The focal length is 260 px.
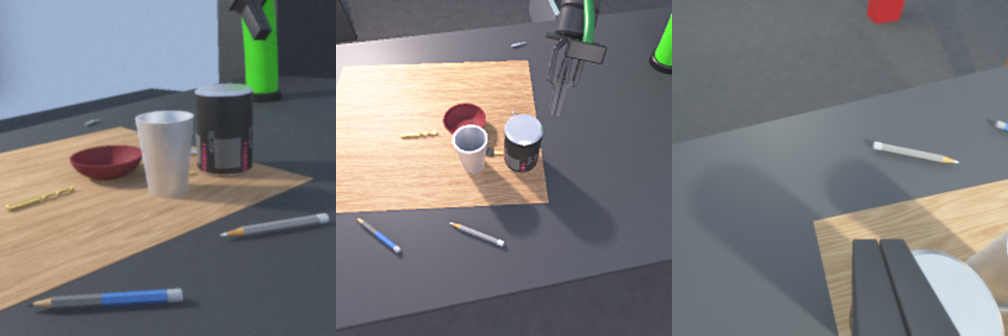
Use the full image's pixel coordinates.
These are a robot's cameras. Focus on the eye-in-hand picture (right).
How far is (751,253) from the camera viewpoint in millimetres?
255

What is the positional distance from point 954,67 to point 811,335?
2019mm

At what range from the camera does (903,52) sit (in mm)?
1877

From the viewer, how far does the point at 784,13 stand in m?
1.99

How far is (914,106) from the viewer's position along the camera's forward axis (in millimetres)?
388

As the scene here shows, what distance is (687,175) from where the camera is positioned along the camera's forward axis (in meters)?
0.29

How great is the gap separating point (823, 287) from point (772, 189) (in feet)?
0.38

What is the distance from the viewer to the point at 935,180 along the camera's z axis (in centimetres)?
32.3

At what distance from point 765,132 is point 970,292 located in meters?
0.28

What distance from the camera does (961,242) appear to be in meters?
0.28

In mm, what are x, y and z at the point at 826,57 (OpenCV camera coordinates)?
(-92, -751, 1761)

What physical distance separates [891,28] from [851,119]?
1991mm

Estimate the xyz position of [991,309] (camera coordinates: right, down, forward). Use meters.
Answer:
(0.086, 0.080, 0.148)

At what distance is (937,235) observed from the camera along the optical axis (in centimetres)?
28.5

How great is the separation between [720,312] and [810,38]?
1.95 m

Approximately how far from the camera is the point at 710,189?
0.28m

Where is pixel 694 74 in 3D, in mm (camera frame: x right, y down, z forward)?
(-875, -560, 1546)
